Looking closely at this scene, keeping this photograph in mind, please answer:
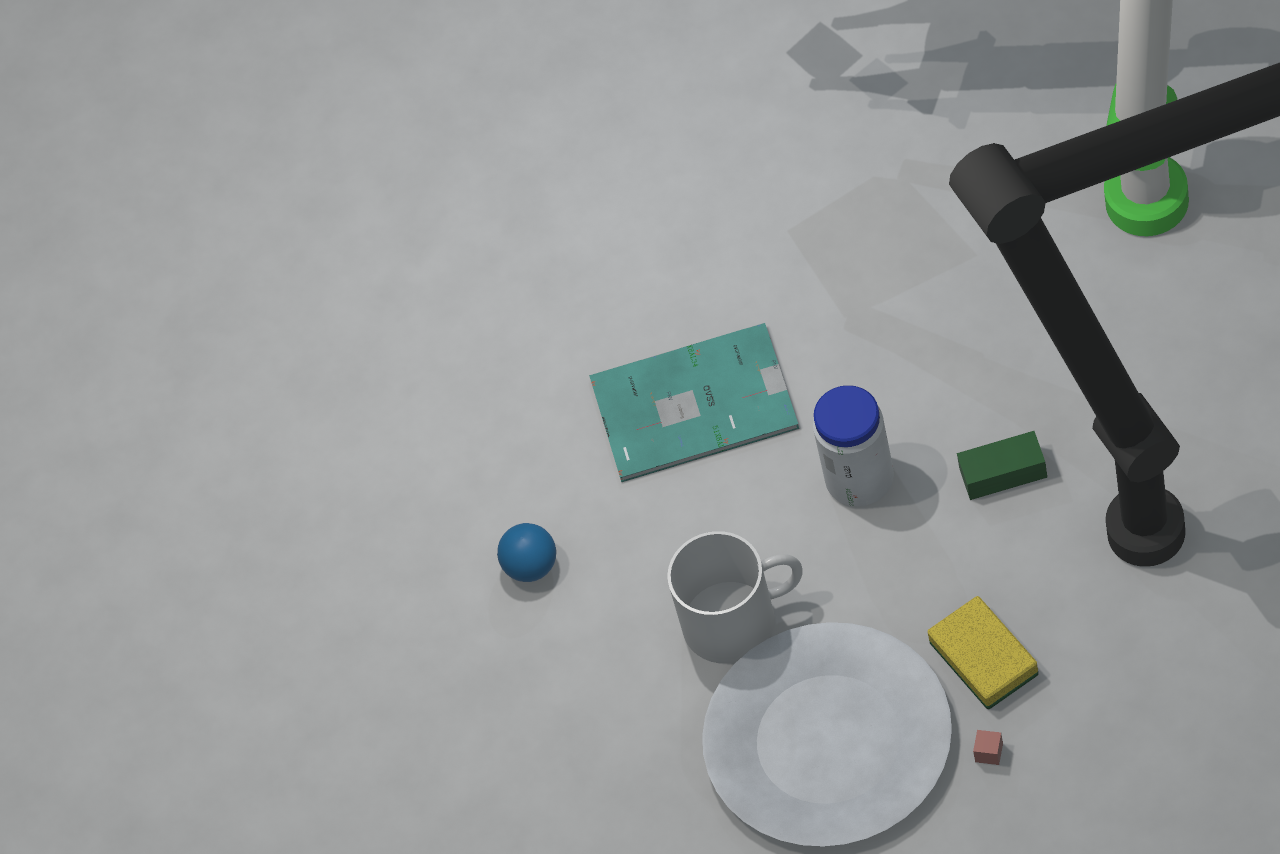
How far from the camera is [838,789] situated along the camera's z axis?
427.6cm

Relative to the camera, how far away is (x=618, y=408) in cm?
451.7

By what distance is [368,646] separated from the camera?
4432 millimetres

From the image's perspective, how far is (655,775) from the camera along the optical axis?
14.159 feet

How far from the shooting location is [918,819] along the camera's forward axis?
425.2cm

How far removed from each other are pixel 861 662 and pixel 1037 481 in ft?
0.837

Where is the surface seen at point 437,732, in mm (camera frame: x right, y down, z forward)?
(-192, 289, 4373)

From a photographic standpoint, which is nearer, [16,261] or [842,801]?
[842,801]

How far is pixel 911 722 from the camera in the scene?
14.092ft

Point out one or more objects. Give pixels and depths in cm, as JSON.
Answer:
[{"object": "jar", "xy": [853, 446], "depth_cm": 433.9}, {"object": "cube", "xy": [988, 747], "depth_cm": 425.4}]

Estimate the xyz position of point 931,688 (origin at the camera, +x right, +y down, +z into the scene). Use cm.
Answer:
(27.2, 24.4, 430.3)

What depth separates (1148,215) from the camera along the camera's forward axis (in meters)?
4.512

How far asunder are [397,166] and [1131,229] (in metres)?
0.756

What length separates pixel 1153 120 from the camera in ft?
12.573

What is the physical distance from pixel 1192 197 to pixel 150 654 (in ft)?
3.659

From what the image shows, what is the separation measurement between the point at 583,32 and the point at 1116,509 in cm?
81.8

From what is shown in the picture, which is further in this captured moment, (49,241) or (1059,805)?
(49,241)
